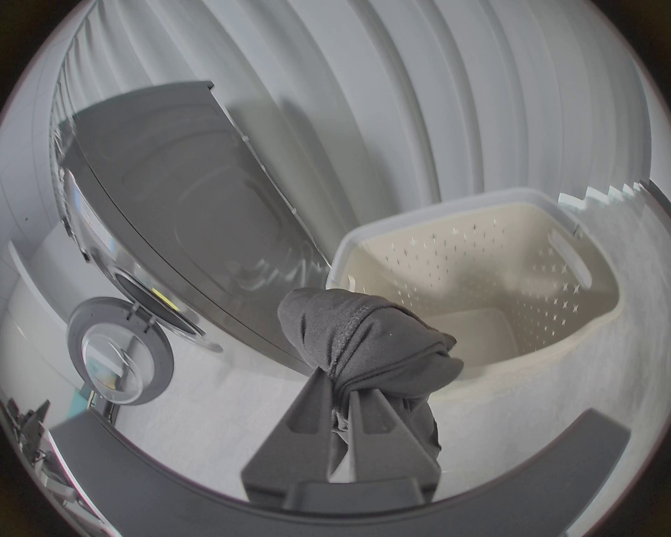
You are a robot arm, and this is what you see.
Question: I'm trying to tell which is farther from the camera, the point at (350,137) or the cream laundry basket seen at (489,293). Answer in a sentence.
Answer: Seen from the camera, of the point at (350,137) and the cream laundry basket seen at (489,293) the further one is the point at (350,137).

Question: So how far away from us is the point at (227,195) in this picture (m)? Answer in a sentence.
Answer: The point at (227,195) has a depth from the camera of 0.339 m.

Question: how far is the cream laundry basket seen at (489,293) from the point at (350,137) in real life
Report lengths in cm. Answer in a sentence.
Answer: The vector from the point at (350,137) to the cream laundry basket seen at (489,293) has a length of 63.0 cm.

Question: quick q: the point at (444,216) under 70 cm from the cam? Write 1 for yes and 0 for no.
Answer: 1

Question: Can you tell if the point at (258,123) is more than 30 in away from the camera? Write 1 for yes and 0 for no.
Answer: 0

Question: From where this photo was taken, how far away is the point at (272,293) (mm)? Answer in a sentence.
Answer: The estimated depth of the point at (272,293) from the camera is 408 mm.

